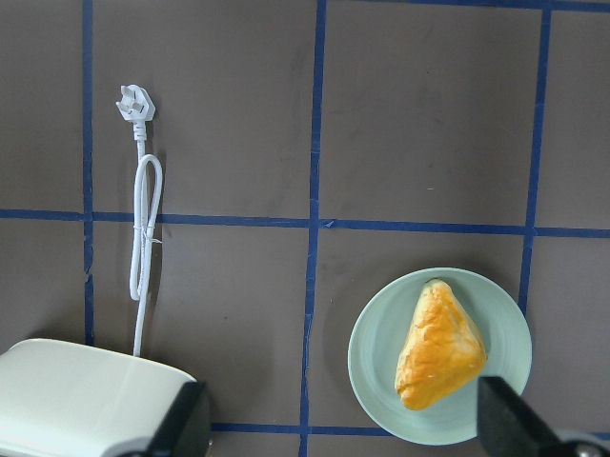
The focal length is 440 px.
Query: Vertically, in the tool's frame, how far is it from the tool tip's line to the plate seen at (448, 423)?
Result: 7.6 in down
Query: Current distance from fingertips to the plug?
Result: ~15.6 in
Query: How far does the camera sit from the plate?
Result: ~19.5 in
Query: How far do I need to slide sideways to line up with the plate?
Result: 5.7 in right
